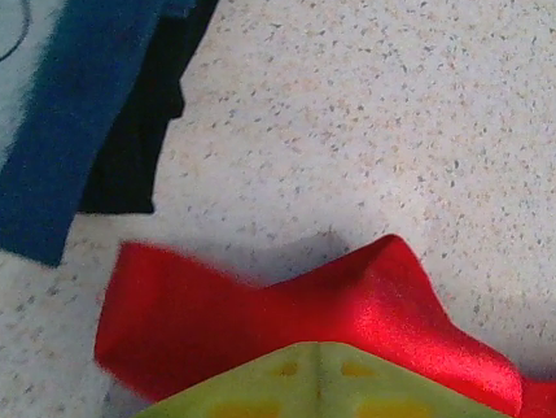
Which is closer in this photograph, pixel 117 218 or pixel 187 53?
pixel 187 53

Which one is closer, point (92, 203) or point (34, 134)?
point (34, 134)

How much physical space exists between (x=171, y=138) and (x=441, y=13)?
0.554 feet

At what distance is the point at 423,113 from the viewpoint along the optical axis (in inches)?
10.68

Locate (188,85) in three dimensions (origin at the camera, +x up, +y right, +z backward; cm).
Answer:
(5.5, -4.0, -22.6)

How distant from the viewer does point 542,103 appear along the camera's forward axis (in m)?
0.304

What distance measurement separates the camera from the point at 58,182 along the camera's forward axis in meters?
0.152

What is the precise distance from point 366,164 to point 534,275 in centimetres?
13.6

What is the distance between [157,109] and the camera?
187 millimetres

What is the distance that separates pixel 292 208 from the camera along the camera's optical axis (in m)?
0.244

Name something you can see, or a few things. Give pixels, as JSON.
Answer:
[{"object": "red t-shirt", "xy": [389, 303]}]

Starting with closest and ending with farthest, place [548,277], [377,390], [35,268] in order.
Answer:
[377,390], [35,268], [548,277]

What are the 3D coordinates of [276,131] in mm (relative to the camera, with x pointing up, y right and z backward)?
(37, 0, -241)

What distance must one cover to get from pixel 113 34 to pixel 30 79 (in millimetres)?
24

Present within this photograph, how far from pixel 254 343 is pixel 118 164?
7.8 cm

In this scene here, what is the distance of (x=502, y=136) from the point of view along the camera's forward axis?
0.957 feet

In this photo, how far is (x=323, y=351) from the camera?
0.282ft

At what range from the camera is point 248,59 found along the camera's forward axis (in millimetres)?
236
